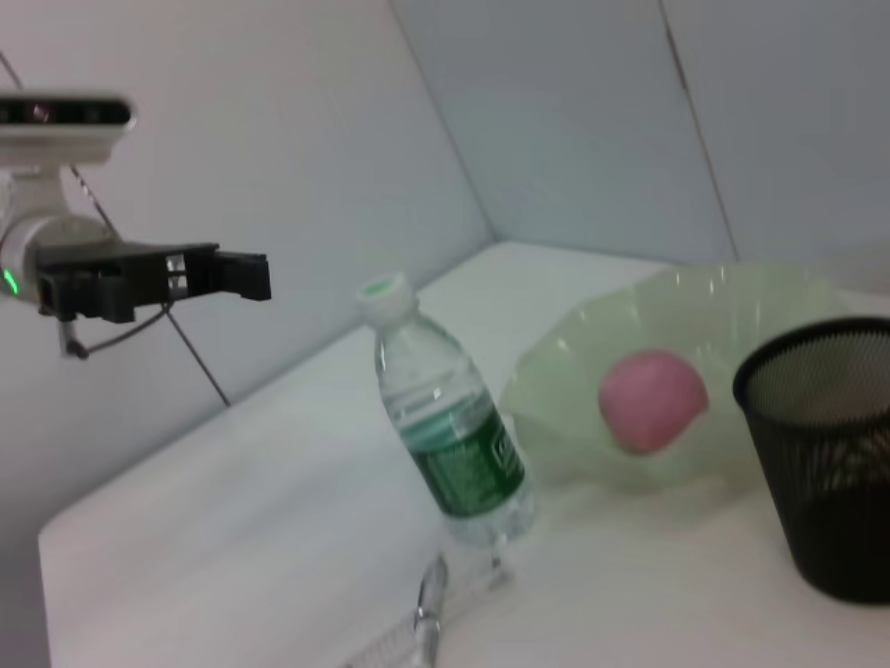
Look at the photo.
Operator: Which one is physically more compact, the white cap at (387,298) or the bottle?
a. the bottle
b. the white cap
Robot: b
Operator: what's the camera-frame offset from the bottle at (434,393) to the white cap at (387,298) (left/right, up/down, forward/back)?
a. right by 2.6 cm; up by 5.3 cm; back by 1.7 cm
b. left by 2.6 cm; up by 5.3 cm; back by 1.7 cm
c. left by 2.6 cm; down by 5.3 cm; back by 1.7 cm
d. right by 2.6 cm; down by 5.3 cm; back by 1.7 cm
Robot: b
